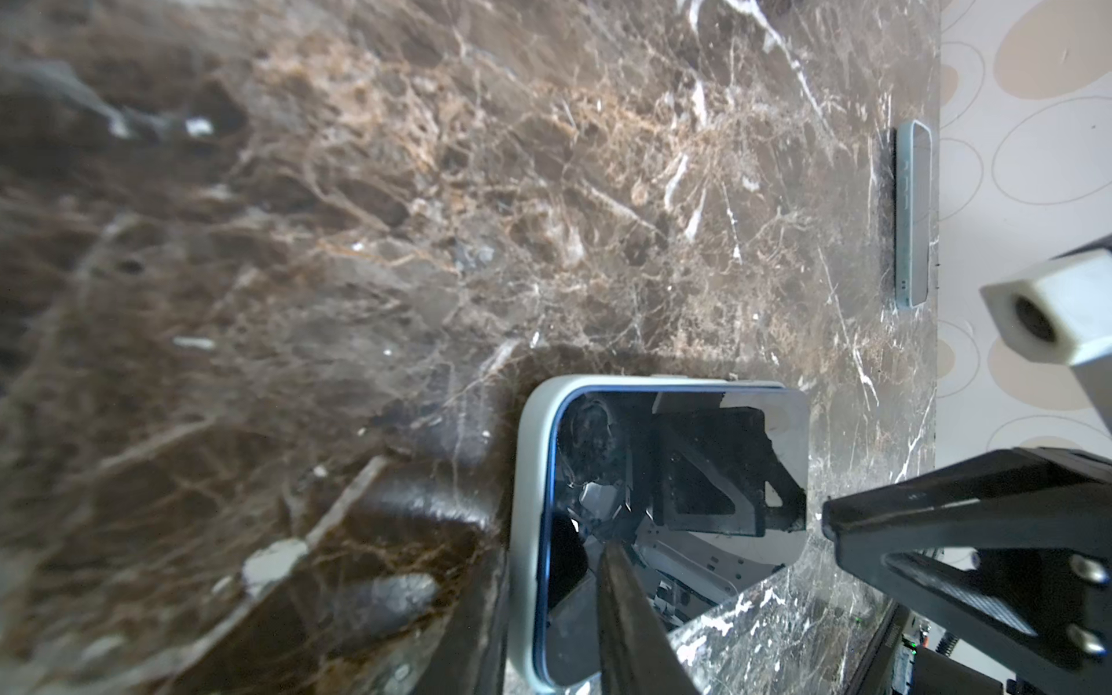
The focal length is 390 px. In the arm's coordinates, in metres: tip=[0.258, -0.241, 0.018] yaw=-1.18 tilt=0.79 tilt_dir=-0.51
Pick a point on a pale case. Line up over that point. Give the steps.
Pale case: at (520, 511)
Spot straight below the gripper: (547, 572)
Error right in the image ≈ -0.004 m
Error up in the image ≈ 0.014 m
Image right, in the arm's axes = (cos(yaw), sin(yaw)) = (cos(-1.18), sin(-1.18)) = (0.381, -0.925)
Image up, in the arm's axes = (-sin(yaw), cos(yaw)) = (0.925, 0.381)
Move = error right × image right + error up × image up = -0.004 × (0.381, -0.925) + 0.014 × (0.925, 0.381) = (0.011, 0.009) m
New position = tip + move = (0.258, -0.241) + (0.011, 0.009) = (0.269, -0.232) m
Length of the move = √(0.011² + 0.009²) = 0.014 m
Lined up before the move (within 0.02 m)? 0.014 < 0.02, so yes
